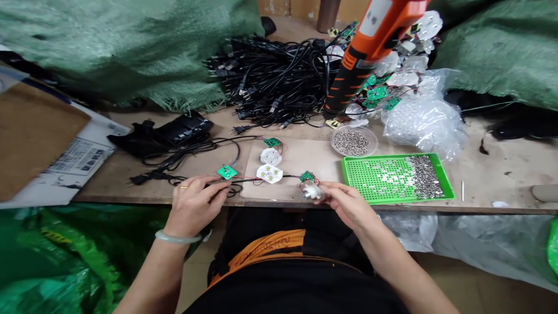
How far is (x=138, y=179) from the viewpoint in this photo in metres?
0.409

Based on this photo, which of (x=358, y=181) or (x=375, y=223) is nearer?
(x=375, y=223)

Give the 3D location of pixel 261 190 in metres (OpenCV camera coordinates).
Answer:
(-0.039, 0.104, 0.381)

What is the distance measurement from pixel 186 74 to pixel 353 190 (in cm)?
47.5

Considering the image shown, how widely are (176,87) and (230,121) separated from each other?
0.140 m

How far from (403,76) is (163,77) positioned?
502mm

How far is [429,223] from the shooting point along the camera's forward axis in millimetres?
577

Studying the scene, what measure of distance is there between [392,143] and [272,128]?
0.327 metres

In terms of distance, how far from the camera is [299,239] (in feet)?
1.141

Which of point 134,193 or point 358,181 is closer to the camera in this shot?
point 358,181

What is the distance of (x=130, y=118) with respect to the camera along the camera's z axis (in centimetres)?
46.7

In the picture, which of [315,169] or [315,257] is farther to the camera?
[315,169]

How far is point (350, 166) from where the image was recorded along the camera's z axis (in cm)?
37.7

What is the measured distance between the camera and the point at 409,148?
382 mm

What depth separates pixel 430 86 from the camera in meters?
0.319

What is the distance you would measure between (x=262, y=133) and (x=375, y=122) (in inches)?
13.10

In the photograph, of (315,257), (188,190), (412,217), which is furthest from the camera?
(412,217)

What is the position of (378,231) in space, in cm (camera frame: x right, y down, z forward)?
(16.4, 16.4, 23.8)

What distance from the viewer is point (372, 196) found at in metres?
0.353

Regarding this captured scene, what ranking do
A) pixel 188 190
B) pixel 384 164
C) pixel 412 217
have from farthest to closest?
pixel 412 217 > pixel 384 164 > pixel 188 190

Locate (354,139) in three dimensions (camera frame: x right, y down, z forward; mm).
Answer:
(197, -60, 385)

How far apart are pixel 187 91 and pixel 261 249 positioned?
0.501 meters

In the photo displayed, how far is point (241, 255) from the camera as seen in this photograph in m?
0.359
